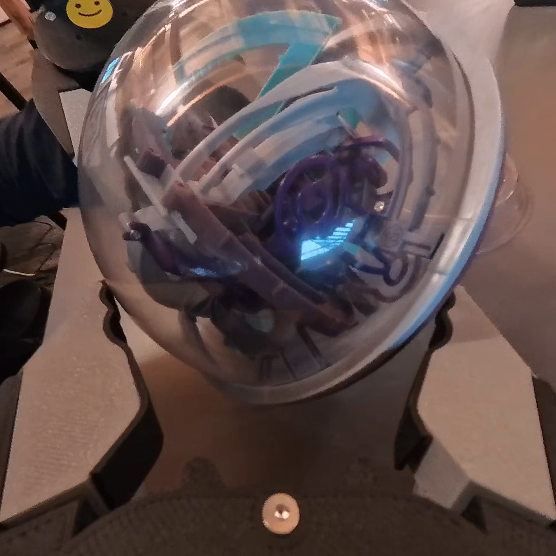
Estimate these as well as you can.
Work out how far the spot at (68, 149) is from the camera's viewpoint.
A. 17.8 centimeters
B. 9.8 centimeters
A
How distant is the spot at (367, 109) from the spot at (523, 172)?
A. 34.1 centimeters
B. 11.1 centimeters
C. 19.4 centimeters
C
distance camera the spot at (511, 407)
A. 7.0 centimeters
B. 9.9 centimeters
A
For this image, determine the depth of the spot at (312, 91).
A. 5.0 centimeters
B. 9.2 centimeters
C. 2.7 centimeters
B
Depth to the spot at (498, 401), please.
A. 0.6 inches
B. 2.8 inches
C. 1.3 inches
B
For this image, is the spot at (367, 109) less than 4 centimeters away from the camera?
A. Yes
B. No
B
